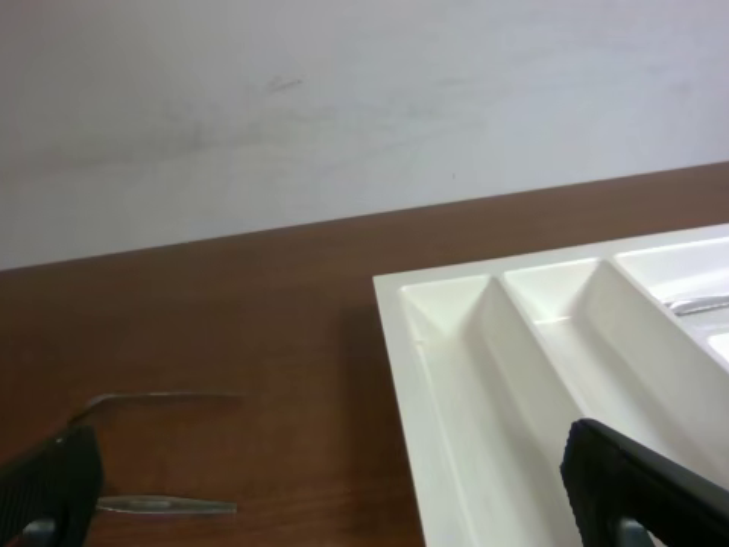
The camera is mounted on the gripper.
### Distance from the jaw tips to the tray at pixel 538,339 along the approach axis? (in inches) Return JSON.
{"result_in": 7.2}

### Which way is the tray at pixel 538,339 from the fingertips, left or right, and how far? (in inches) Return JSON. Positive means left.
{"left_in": -4.9}

